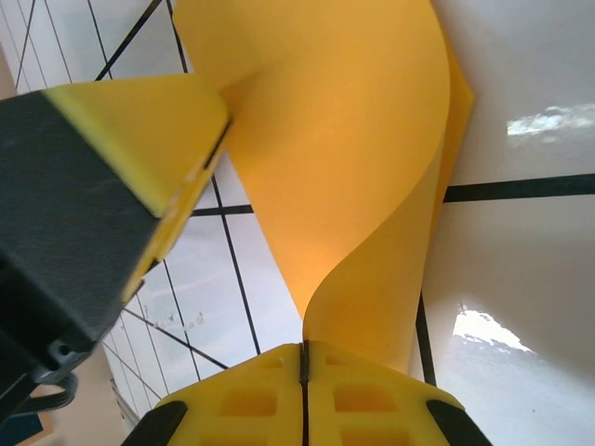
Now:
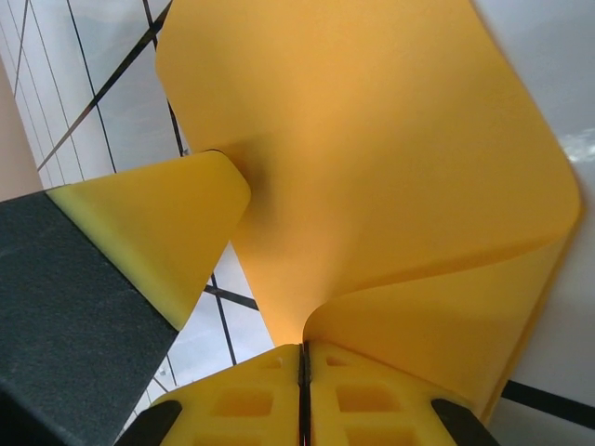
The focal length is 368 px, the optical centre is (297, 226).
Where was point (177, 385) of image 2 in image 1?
[183, 325]
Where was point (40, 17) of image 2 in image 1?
[51, 0]
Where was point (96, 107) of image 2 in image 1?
[108, 72]
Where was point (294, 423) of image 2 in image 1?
on the gripper
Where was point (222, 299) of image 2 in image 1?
[226, 217]
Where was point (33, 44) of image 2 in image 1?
[41, 28]
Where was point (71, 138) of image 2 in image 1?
hidden
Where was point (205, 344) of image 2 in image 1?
[211, 268]
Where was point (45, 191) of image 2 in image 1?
moved
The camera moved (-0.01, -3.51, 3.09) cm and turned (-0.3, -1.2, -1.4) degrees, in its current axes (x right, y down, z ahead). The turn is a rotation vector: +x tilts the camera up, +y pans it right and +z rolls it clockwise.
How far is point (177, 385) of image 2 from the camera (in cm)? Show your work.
Match in image 1: (183, 325)
Lens distortion: small
Without the rotation = (183, 325) rotated by (0.3, 1.2, 1.4) degrees = (189, 320)
Shift in y = 320 - 385 = -65 px
Pixels from centre = 320 - 226 = 94 px
Depth = (focal length * move down - pixels from centre * move ahead) / shift = (368 * (-3.51) - 94 * 3.09) / (-65) = (-1291.68 - 290.46) / (-65) = -1582.14 / (-65) = 24.3 cm
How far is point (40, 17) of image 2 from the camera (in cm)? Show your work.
Match in image 1: (51, 0)
Lens distortion: small
Without the rotation = (51, 0) rotated by (0.3, 1.2, 1.4) degrees = (67, -5)
Shift in x = 67 - 40 = 27 px
Pixels from centre = 67 - 297 = -230 px
Depth = (focal length * move right - pixels from centre * move ahead) / shift = (368 * (-0.01) - (-230) * 3.09) / 27 = (-3.68 - (-710.7)) / 27 = 707.02 / 27 = 26.2 cm
